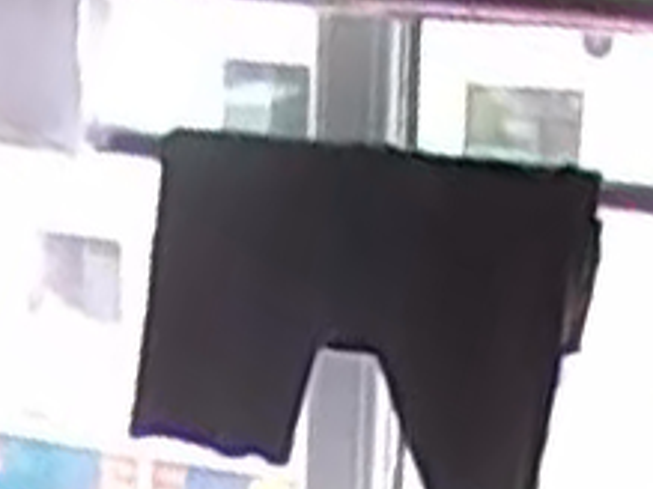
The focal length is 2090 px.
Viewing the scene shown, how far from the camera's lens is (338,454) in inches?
67.21

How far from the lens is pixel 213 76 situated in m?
1.58

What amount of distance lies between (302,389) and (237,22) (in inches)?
12.67

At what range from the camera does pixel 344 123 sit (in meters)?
1.60

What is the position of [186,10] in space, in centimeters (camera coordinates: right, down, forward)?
(-10.7, -17.9, 160.7)

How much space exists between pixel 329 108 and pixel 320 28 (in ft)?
0.22

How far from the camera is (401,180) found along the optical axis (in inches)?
61.80

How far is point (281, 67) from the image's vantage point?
62.30 inches

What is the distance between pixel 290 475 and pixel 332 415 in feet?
0.23

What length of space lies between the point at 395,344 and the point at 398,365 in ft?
0.06

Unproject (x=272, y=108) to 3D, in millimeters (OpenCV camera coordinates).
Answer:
(-41, -103, 1586)

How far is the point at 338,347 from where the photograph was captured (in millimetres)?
1676

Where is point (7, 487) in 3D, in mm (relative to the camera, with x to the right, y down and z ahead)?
(-282, 215, 1843)

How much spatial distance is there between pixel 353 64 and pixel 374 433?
1.033ft

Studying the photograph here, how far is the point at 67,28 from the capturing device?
154.6cm

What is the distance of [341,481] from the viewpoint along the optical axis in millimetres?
1726

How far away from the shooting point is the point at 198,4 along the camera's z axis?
1.60 metres
